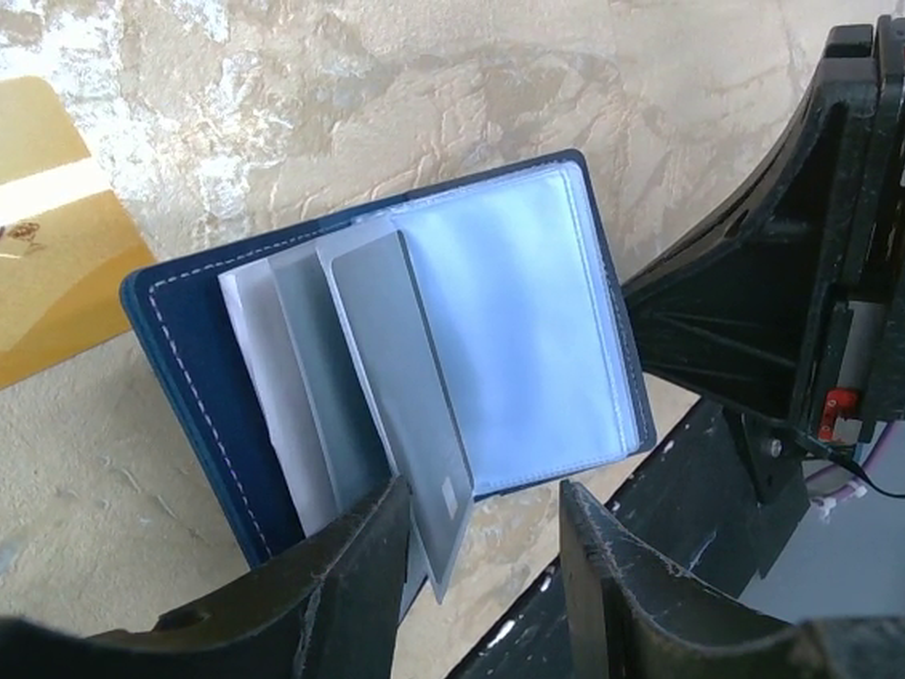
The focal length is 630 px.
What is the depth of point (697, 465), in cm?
30.4
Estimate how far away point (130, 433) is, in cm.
14.7
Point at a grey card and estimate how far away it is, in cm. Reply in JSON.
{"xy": [402, 385], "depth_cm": 16.0}
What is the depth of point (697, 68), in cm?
27.9
